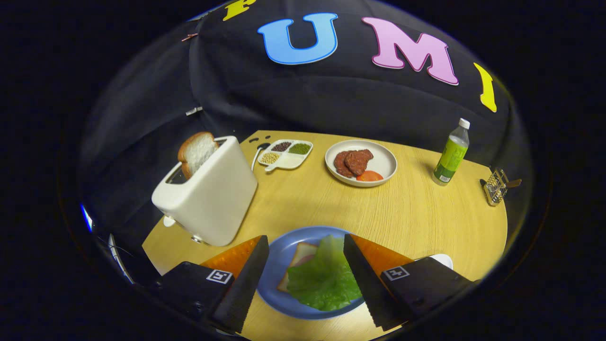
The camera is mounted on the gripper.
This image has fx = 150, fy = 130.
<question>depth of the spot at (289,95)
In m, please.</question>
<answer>Around 0.556 m.</answer>
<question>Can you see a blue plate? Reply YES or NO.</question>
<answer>YES.</answer>
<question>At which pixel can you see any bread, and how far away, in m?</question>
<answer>(303,253), 0.232 m</answer>
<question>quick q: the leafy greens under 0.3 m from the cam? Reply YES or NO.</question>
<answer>YES.</answer>
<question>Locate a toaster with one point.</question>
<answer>(208,194)</answer>
